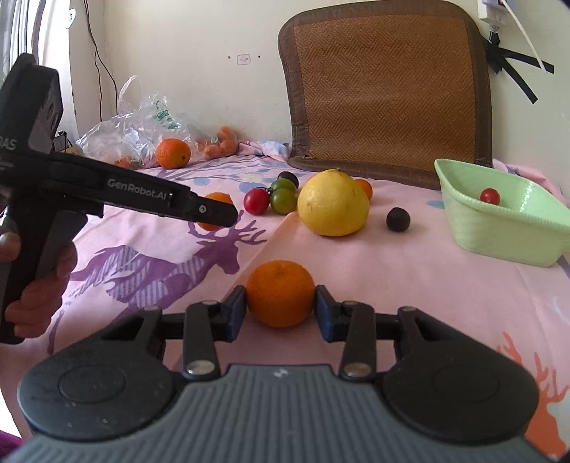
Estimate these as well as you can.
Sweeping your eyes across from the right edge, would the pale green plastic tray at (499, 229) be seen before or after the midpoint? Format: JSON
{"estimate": "before"}
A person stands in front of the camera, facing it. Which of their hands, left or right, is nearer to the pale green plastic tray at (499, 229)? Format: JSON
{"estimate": "left"}
